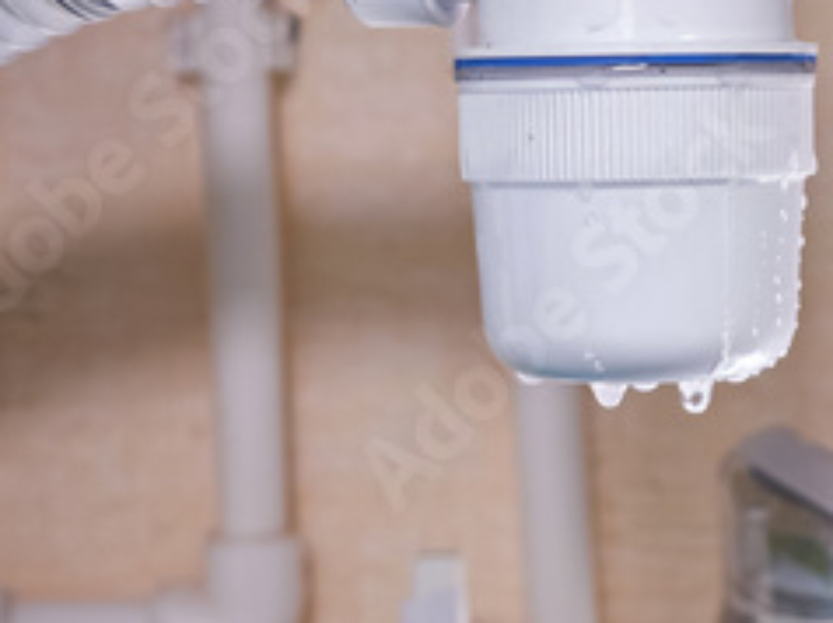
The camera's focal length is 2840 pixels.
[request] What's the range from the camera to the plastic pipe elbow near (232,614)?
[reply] 79.1 cm
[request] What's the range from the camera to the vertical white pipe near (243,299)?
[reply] 78.2 cm
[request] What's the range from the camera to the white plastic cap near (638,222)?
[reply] 57.9 cm
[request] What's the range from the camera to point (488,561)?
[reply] 81.2 cm
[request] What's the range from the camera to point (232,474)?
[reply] 78.9 cm
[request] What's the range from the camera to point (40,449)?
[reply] 80.5 cm
